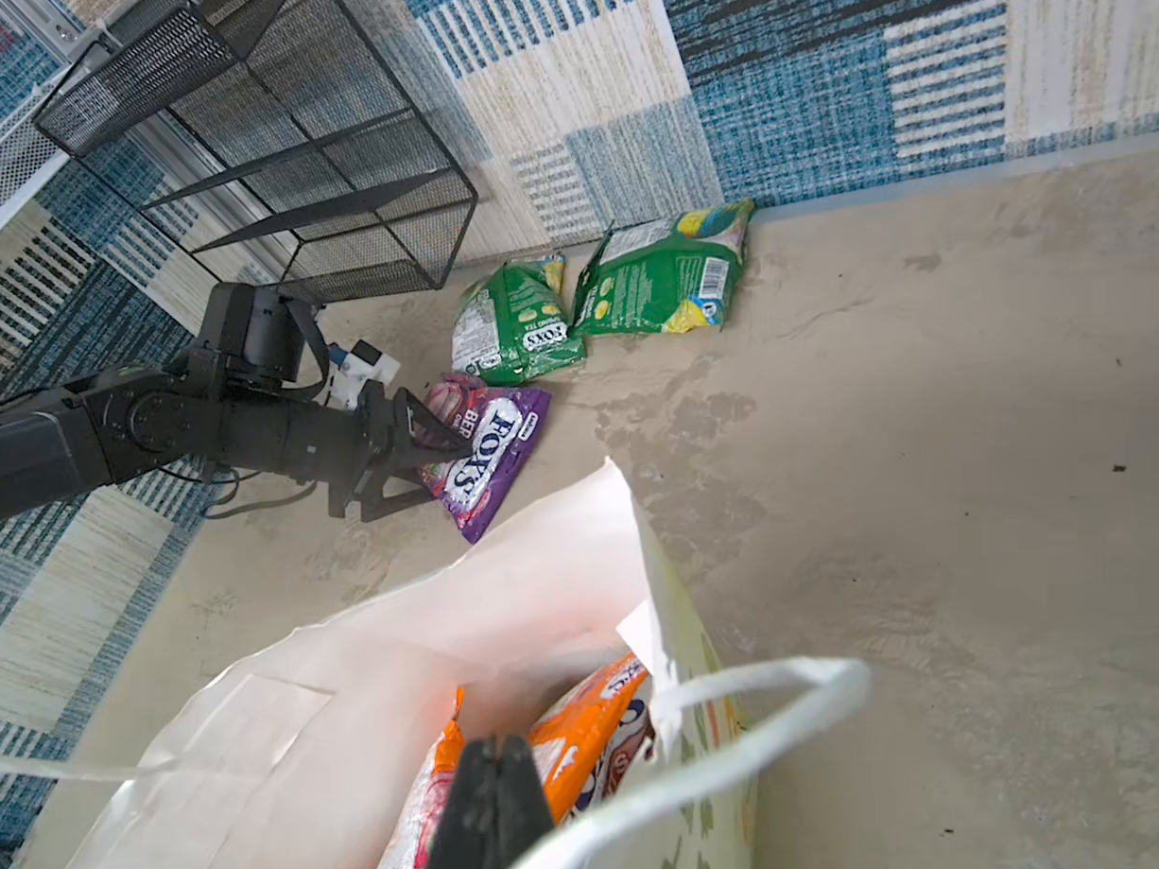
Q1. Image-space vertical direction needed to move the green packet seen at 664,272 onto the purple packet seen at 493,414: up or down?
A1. down

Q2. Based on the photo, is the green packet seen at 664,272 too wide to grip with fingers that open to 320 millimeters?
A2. No

